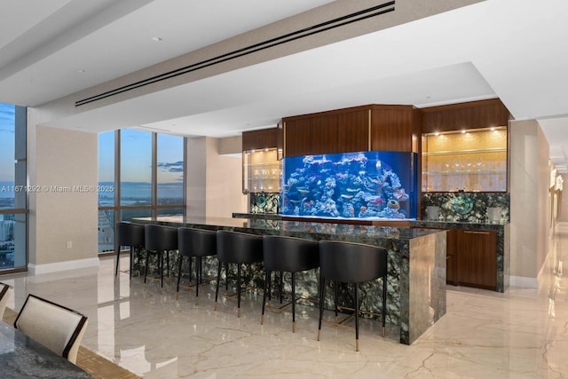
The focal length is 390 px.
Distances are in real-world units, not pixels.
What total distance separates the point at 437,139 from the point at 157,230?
4.56 metres

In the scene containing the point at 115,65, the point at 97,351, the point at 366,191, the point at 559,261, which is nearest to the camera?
the point at 97,351

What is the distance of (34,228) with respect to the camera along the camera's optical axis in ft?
21.9

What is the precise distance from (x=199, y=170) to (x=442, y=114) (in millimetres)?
5911

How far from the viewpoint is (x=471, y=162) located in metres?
6.07

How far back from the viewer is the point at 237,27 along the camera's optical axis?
11.3 ft

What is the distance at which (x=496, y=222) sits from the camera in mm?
5766

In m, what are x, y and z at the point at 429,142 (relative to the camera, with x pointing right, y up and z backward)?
(2.39, 0.77, -6.39)

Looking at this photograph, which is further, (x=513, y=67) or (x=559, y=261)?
(x=559, y=261)

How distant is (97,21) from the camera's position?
341cm

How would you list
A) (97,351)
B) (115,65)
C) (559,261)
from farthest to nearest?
(559,261)
(115,65)
(97,351)

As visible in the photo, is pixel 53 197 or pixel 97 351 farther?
pixel 53 197

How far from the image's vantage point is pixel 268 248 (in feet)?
12.9

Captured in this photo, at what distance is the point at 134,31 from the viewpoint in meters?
3.41

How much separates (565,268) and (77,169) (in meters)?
9.19

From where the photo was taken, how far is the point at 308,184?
23.9ft

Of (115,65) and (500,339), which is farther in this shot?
(115,65)

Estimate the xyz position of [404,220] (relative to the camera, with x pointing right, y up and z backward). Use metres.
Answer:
(1.87, -0.48, -6.04)

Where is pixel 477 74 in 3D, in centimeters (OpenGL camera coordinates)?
(226, 135, -453)

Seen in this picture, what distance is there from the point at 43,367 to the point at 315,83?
3.58 metres

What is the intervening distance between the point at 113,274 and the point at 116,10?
455cm

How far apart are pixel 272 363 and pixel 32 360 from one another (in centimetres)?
207

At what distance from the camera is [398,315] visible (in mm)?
3906
